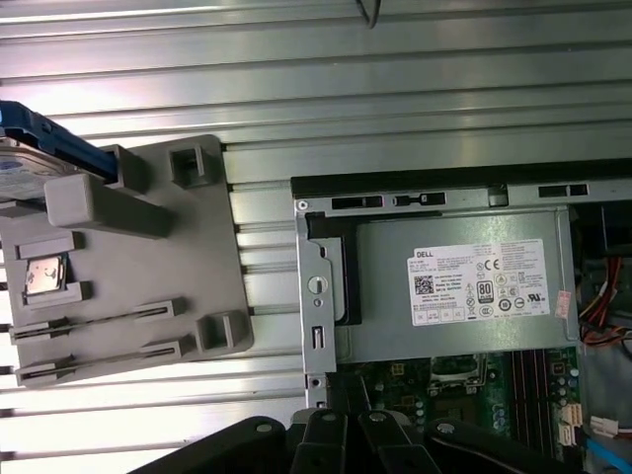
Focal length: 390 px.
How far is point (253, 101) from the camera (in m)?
0.380
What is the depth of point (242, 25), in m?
0.383
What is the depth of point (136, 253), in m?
0.365
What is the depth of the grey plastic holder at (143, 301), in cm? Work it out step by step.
Physical size ~ 21.6 cm
Edge pixels: (8, 278), (235, 242)
Size in the image = sqrt((235 - 8)**2 + (278 - 242)**2) = 230 px
Distance = focal length * physical size / size in the image = 390 * 21.6 / 230 = 36.6 cm
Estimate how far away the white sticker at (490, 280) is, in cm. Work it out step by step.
Physical size ~ 7.6 cm
Edge pixels: (410, 287), (545, 276)
Size in the image = sqrt((545 - 410)**2 + (287 - 276)**2) = 135 px
Distance = focal length * physical size / size in the image = 390 * 7.6 / 135 = 22.0 cm
